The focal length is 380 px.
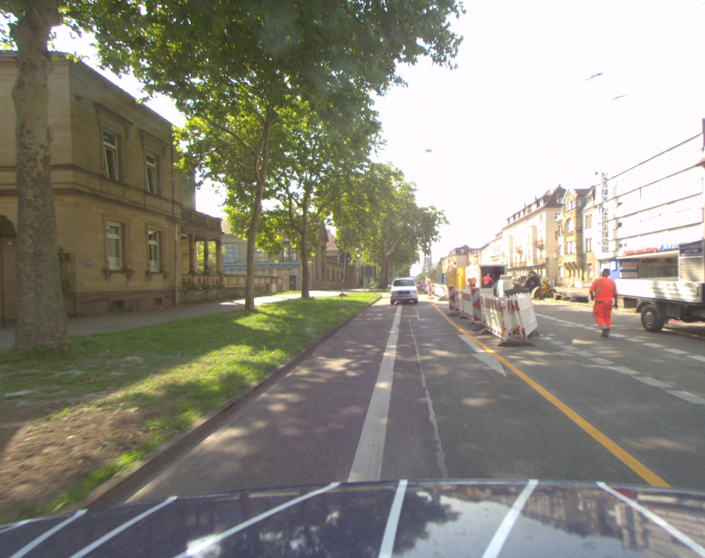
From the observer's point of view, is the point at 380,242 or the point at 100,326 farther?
the point at 380,242

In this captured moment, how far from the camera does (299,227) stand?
28726 millimetres

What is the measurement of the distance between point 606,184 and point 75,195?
54.9 m

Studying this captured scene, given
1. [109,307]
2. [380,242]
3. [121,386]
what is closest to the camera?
[121,386]

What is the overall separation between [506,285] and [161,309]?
21262mm

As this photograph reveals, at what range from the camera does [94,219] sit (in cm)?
1676

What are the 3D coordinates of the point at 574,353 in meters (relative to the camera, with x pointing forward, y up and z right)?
(7.49, -1.57, 4.71)

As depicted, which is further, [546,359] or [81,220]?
[81,220]

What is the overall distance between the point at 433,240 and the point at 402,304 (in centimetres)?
4485

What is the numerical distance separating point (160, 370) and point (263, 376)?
6.16ft

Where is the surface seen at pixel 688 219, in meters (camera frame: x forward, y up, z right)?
(33.53, 5.85, 32.97)

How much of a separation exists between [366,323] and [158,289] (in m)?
11.3

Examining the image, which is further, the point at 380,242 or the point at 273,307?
the point at 380,242

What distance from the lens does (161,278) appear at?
20769 millimetres

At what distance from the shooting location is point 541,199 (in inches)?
2923

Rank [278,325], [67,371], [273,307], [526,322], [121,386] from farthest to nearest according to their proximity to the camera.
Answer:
[273,307]
[278,325]
[526,322]
[67,371]
[121,386]

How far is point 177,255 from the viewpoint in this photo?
22160 millimetres

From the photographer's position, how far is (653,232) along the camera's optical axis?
128ft

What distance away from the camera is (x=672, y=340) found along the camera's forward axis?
809 centimetres

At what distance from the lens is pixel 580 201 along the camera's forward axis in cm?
5591

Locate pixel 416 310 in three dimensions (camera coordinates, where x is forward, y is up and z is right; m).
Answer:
(20.36, -1.74, 3.58)

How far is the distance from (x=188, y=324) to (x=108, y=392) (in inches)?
303

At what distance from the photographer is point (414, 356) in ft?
27.7
